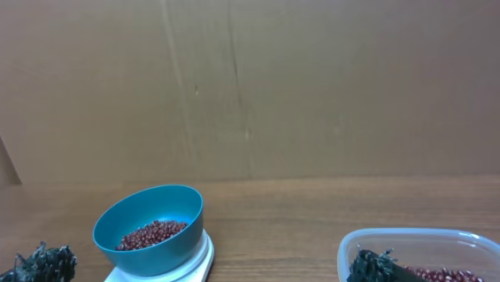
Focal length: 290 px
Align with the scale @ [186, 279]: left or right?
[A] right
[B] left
[B] left
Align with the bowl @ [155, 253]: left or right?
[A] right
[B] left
[B] left
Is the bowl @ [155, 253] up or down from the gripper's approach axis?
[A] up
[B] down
[B] down
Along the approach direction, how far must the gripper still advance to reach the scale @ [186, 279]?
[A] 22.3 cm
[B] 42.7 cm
[A] 22.3 cm
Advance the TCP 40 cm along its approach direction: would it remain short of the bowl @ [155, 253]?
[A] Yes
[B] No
[B] No
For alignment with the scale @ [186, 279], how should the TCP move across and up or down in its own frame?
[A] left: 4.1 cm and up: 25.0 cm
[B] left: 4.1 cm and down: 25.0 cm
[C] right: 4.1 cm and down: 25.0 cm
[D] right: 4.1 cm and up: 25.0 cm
[B] left: 4.1 cm and down: 25.0 cm
